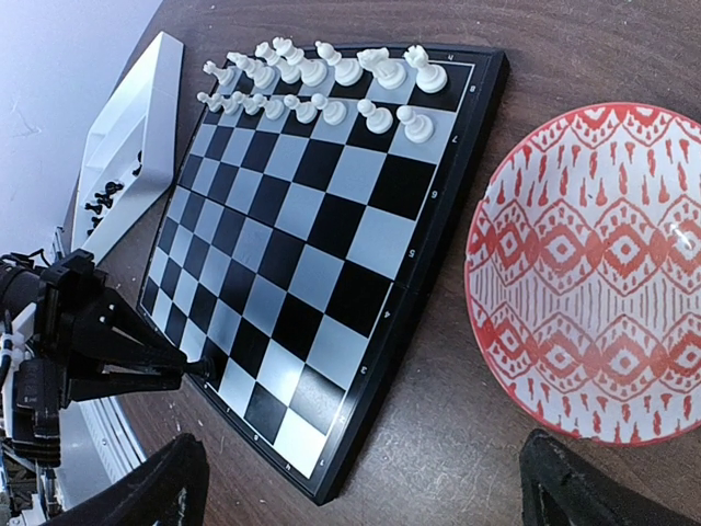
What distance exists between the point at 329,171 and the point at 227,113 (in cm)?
14.0

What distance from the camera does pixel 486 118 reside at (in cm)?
17.8

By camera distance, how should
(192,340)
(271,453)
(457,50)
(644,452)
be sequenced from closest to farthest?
(644,452) < (457,50) < (271,453) < (192,340)

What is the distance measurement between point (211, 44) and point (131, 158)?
7.45 inches

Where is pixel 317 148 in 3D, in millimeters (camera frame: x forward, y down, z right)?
(230, -71, -25)

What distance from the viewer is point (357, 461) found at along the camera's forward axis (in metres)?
0.197

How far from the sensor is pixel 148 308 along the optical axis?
0.323 m

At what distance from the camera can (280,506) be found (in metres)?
0.221

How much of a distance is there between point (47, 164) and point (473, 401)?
0.941 metres

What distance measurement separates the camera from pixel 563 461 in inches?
2.76

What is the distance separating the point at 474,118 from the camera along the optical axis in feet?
0.581

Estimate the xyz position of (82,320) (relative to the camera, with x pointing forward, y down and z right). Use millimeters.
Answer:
(175, 35, -159)

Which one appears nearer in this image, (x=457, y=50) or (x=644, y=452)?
(x=644, y=452)

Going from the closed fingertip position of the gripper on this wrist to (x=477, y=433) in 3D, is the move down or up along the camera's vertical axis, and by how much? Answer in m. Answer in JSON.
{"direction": "down", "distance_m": 0.031}

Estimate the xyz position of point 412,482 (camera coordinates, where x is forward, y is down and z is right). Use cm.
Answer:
(17.7, 12.1, 3.1)

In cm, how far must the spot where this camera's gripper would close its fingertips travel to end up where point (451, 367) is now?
9.8

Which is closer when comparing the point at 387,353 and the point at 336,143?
the point at 387,353

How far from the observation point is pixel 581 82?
0.526ft

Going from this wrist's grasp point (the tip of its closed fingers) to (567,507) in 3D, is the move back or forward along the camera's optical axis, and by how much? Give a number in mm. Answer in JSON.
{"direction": "back", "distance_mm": 28}

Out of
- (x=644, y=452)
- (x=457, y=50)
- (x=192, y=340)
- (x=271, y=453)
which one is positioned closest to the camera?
(x=644, y=452)

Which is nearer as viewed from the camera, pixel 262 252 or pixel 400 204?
pixel 400 204

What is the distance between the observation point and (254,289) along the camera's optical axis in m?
0.240

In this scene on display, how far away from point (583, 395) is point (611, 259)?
2.41 inches

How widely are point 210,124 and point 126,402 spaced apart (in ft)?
1.099

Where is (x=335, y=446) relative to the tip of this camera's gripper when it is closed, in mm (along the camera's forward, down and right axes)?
(96, 49, -13)

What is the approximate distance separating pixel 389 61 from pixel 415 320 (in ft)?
0.477

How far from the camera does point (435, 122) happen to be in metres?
0.187
